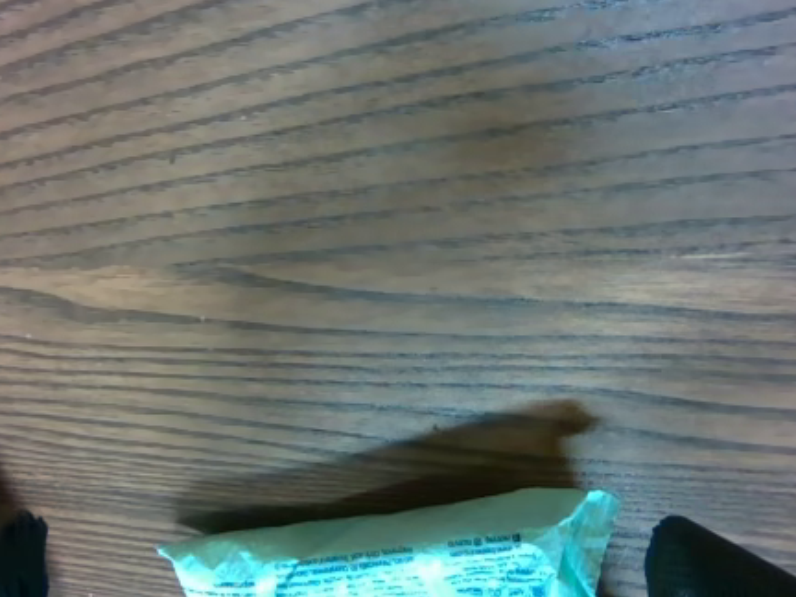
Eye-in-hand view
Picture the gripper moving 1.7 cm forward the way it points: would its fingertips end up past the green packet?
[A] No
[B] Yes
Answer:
[A] No
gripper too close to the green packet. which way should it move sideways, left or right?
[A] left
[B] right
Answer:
[A] left
